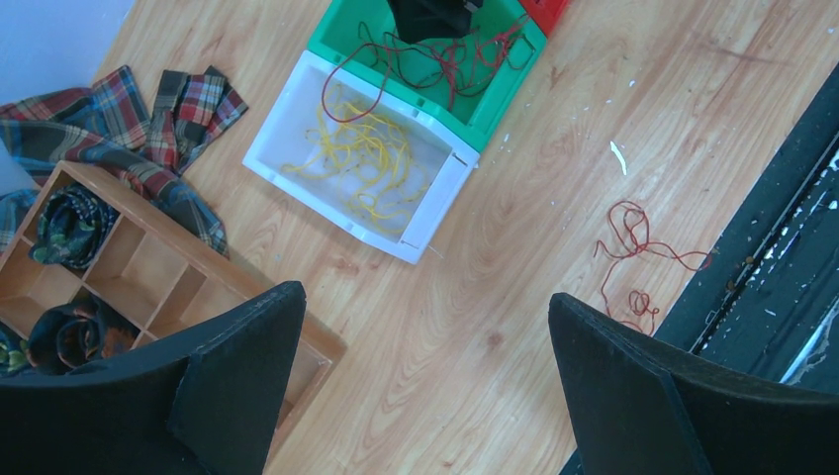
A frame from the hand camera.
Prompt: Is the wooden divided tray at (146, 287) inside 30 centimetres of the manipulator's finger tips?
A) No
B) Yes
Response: A

